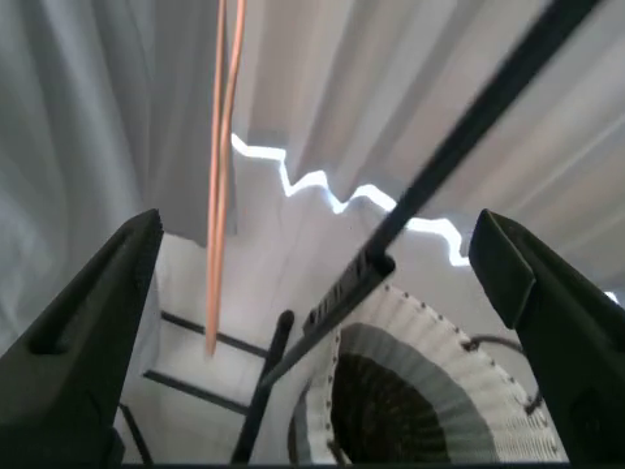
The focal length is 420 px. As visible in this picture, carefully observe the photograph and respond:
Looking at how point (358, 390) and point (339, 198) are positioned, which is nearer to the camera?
point (358, 390)

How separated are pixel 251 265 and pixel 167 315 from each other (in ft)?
0.89

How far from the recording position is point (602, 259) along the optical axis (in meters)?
1.41

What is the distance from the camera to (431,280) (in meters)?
1.37

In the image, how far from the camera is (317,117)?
3.979ft

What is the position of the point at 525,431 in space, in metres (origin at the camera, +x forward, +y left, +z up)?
(0.731, -0.362, -0.336)

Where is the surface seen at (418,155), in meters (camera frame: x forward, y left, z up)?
(1.249, -0.309, 0.233)

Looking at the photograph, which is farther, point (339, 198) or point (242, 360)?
point (339, 198)

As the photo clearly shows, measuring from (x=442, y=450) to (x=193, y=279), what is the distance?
2.403 feet

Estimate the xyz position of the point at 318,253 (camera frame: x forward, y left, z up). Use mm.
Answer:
(1287, -16, -55)

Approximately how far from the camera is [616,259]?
1385mm

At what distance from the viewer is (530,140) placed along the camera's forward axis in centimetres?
109.0

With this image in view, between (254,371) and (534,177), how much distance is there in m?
0.92

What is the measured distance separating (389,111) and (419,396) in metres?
0.72

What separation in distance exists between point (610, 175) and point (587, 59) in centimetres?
37.1

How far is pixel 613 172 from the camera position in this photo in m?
1.11

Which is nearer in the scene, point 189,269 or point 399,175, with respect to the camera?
point 189,269

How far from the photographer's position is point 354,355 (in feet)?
3.23

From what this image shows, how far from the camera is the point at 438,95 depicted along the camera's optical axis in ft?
3.49

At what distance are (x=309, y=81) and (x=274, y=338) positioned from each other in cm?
69.2

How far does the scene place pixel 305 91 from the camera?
45.29 inches
